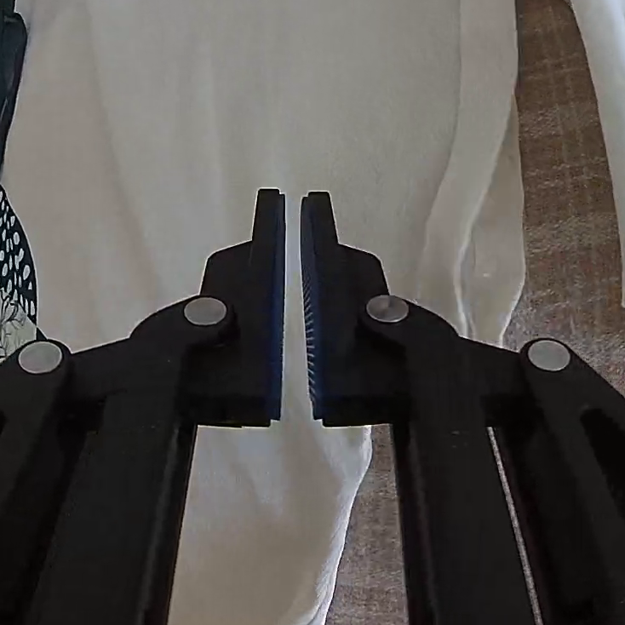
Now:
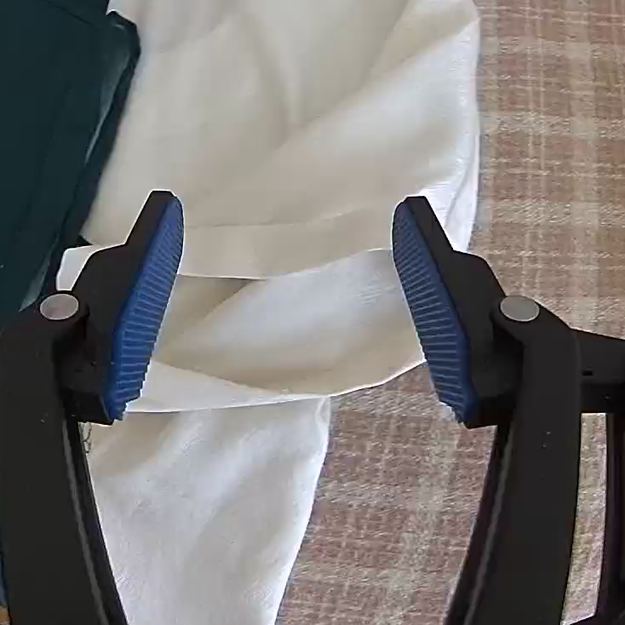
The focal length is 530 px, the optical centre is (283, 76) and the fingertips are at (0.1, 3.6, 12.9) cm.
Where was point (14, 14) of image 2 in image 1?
out of view
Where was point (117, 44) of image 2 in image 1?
[14, 34]
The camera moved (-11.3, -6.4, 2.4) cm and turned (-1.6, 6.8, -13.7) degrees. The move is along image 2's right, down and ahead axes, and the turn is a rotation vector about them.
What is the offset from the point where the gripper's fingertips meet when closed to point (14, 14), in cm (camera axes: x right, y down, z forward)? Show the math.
Match in image 1: out of view, so can't triangulate
Depth by eye: about 29.9 cm
Right of the camera: about -16.8 cm
Down from the camera: about -3.8 cm
Offset = (right, down, depth) - fingertips = (-16.8, -3.8, 29.9) - (0.1, 3.6, 12.9) = (-16.9, -7.4, 17.0) cm
Would closing now pinch that exact spot? no
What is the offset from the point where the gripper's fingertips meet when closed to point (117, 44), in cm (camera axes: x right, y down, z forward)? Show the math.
Match in image 1: (14, 34)
Lens distortion: too large to triangulate
Depth by eye: about 26.4 cm
Right of the camera: about -8.6 cm
Down from the camera: about -1.6 cm
Offset = (right, down, depth) - fingertips = (-8.6, -1.6, 26.4) - (0.1, 3.6, 12.9) = (-8.7, -5.2, 13.5) cm
Would closing now pinch that exact spot? no
